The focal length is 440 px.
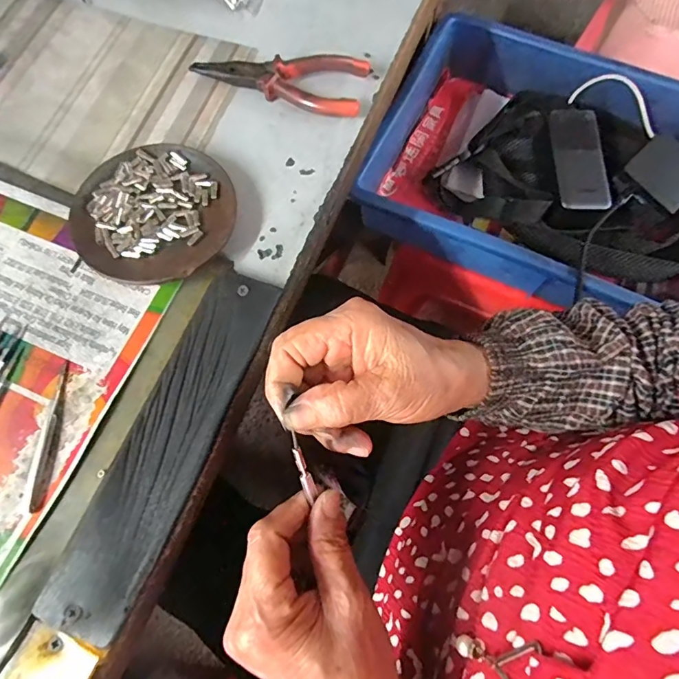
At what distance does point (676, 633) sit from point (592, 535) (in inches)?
1.77

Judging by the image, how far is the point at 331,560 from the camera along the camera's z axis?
0.22 meters

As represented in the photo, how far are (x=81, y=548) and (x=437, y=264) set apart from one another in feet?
1.41

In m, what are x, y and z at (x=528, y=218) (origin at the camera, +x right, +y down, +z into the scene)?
(0.206, -0.132, 0.479)

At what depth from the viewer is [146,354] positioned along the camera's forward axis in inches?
11.67

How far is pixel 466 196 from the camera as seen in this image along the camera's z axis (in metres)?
0.53

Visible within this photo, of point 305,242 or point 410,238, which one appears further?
point 410,238

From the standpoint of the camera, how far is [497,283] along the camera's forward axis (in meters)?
0.50

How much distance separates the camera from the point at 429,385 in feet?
0.74

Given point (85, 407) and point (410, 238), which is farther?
point (410, 238)

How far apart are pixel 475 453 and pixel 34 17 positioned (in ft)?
1.80

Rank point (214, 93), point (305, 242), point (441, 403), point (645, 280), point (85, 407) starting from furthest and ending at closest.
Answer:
point (645, 280)
point (214, 93)
point (305, 242)
point (85, 407)
point (441, 403)

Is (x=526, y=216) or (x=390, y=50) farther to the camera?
(x=526, y=216)

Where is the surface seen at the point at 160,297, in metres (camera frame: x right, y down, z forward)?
(-0.126, -0.030, 0.309)

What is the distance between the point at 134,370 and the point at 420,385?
0.19 metres

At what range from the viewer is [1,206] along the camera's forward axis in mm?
333

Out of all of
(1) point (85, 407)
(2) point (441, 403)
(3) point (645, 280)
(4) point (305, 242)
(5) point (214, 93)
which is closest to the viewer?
(2) point (441, 403)

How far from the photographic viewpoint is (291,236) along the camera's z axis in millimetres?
327

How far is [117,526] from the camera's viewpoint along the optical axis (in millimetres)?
256

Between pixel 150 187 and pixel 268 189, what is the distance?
0.285 feet

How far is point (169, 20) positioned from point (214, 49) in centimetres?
5.6

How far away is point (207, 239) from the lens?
314mm

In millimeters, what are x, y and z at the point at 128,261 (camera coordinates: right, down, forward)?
(-146, -54, 304)
